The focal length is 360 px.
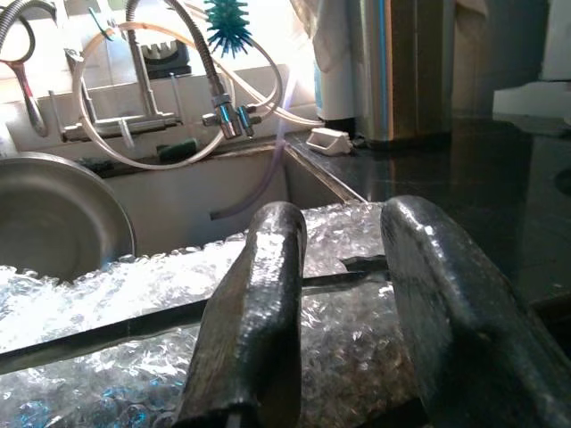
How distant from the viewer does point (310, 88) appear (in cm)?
59.7

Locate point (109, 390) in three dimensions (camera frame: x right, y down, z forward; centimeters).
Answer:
(-6.0, 6.3, 11.7)

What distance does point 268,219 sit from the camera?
8.0 cm

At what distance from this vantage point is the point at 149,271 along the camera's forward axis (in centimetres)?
16.2

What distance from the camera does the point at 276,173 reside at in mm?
595

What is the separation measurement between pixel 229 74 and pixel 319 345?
0.465 meters

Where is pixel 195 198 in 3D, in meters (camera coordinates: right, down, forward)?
(-0.151, -0.013, 0.588)

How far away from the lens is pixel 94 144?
567 mm

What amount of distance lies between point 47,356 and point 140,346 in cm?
3.5

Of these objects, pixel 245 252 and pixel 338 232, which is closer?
pixel 245 252

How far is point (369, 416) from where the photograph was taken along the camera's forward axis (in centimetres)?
12.8

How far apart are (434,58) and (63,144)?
1.873ft

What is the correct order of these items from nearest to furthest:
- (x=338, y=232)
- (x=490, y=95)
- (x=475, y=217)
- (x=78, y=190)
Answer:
(x=338, y=232) < (x=475, y=217) < (x=78, y=190) < (x=490, y=95)

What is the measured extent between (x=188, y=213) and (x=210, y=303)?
0.548 metres

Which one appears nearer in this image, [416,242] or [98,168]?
[416,242]

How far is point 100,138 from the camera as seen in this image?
0.527 m

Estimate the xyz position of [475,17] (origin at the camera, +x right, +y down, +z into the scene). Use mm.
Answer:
(264, -263, 484)

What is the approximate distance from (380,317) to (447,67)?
1.209 ft

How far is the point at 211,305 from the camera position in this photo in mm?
65

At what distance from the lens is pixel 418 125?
16.48 inches

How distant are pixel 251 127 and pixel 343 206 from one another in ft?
0.885

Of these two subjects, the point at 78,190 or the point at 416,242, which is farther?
the point at 78,190

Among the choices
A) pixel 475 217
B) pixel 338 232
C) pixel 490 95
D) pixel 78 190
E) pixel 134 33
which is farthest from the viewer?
pixel 490 95
